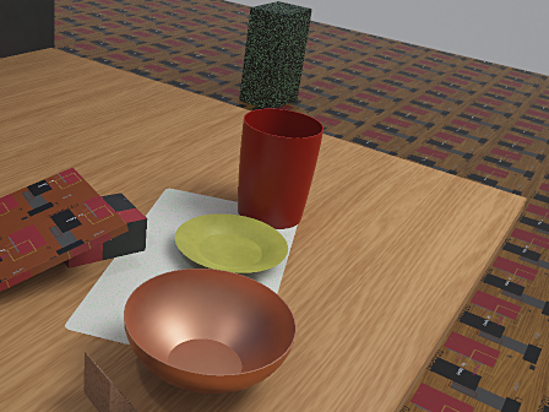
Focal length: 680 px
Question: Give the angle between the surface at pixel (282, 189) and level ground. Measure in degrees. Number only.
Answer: 86

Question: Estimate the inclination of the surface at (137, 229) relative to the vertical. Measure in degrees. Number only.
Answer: 0

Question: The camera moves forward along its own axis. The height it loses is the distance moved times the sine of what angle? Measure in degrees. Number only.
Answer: 27

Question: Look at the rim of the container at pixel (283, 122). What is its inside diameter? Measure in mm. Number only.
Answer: 112

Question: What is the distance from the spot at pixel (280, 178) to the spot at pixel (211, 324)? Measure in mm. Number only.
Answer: 272

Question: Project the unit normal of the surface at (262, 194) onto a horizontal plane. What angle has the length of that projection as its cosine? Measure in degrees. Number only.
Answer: 4

